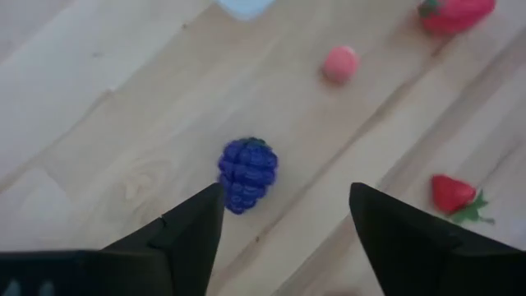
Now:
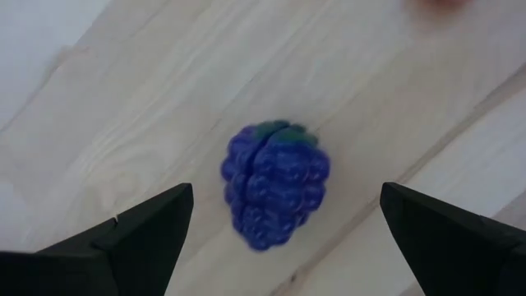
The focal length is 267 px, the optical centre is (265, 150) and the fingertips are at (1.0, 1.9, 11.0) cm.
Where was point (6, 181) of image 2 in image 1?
[54, 179]
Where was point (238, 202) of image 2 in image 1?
[228, 181]
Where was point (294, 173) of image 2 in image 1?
[260, 163]
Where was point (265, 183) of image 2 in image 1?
[244, 169]
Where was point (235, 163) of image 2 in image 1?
[227, 159]
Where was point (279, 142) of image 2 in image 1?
[251, 147]
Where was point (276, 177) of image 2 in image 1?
[250, 165]
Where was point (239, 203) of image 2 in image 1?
[229, 182]
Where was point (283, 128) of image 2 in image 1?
[253, 140]
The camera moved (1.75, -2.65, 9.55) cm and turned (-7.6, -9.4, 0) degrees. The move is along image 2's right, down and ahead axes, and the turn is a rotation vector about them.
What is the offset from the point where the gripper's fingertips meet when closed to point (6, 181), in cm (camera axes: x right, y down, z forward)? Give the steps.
Same point in image 1: (54, 179)
Lens distortion: small
Corrected for the turn = (54, 179) rotated by (7.6, 9.4, 0) degrees = (118, 142)
Parallax in x = 118 - 6 = 112 px
Pixels from centre = 118 - 265 = -147 px
Depth = (focal length · move right - pixels from centre · move ahead) / parallax = (267 · 1.75 - (-147) · 9.55) / 112 = (467.25 - (-1403.85)) / 112 = 1871.1 / 112 = 16.7 cm
Right of the camera ≈ -16.4 cm
Down from the camera ≈ 2.0 cm
Offset = (right, down, depth) - fingertips = (-16.4, 2.0, 16.7) - (1.0, 1.9, 11.0) = (-17.4, 0.1, 5.7) cm
Would the fingertips close on that exact spot? no
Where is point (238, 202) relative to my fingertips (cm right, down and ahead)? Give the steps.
Same point in image 1: (228, 181)
Lens distortion: small
Corrected for the turn = (228, 181) rotated by (7.6, 9.4, 0) degrees = (272, 145)
Parallax in y = 145 - 202 = -57 px
Pixels from centre = 145 - 150 = -5 px
Depth = (focal length · move down - pixels from centre · move ahead) / parallax = (267 · (-2.65) - (-5) · 9.55) / (-57) = (-707.55 - (-47.75)) / (-57) = -659.8 / (-57) = 11.6 cm
Right of the camera = (x - centre x) · depth / focal length = (238 - 265) · 11.6 / 267 = -1.2 cm
Down from the camera = (y - centre y) · depth / focal length = (202 - 150) · 11.6 / 267 = 2.3 cm
Offset = (right, down, depth) - fingertips = (-1.2, 2.3, 11.6) - (1.0, 1.9, 11.0) = (-2.2, 0.4, 0.6) cm
Would the fingertips close on that exact spot? maybe
